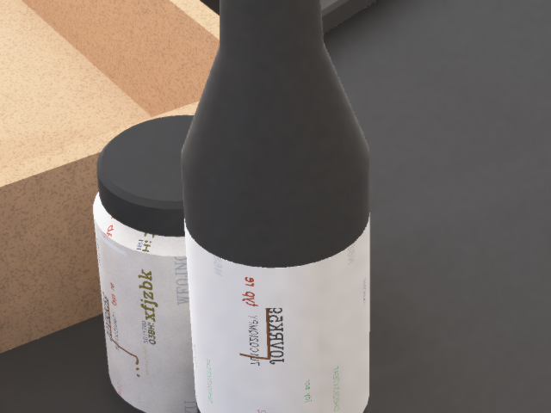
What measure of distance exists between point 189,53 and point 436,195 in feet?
0.40

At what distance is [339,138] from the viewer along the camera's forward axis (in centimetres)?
59.3

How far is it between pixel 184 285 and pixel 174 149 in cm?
4.9

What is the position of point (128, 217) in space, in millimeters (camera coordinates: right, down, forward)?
(-51, 4, 668)

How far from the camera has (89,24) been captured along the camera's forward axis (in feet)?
3.01

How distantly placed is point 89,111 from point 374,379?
0.23 m

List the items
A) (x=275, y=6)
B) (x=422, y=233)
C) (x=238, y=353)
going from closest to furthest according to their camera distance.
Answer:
(x=275, y=6) < (x=238, y=353) < (x=422, y=233)

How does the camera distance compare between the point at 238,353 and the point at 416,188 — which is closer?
the point at 238,353

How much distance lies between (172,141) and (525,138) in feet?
0.77

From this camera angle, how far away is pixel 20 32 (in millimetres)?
957

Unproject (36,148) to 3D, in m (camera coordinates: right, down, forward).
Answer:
(-0.107, -0.026, 0.869)

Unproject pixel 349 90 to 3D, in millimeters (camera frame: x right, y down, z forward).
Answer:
(35, -54, 909)

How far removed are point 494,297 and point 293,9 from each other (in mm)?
241

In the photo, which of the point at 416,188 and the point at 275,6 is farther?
the point at 416,188

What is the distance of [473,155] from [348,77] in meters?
0.09

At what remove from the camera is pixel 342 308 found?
621 millimetres

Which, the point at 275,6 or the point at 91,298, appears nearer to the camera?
the point at 275,6

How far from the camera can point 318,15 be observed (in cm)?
58.0

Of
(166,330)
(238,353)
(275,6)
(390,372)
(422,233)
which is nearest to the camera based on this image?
(275,6)

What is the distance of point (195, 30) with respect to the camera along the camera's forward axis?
81.7 cm

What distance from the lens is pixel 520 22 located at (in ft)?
3.14

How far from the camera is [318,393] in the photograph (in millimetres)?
634

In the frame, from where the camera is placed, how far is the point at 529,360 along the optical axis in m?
0.74
